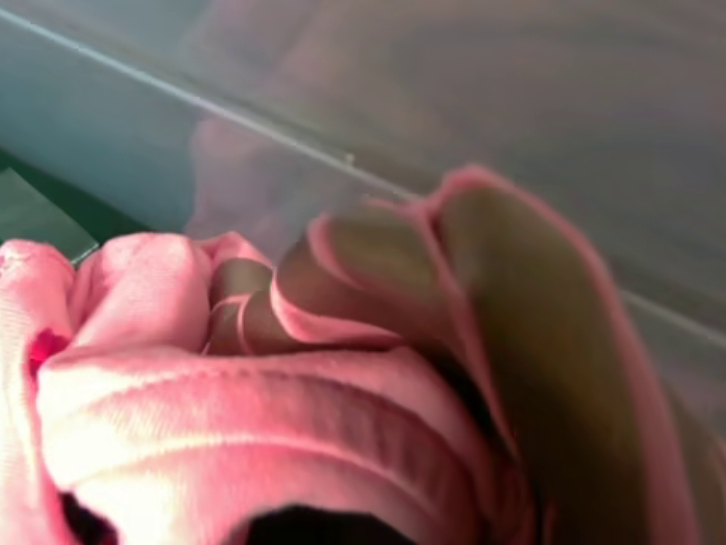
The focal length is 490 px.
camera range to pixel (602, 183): 16cm
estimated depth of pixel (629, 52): 18cm
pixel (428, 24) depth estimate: 18cm
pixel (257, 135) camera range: 17cm
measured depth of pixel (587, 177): 16cm
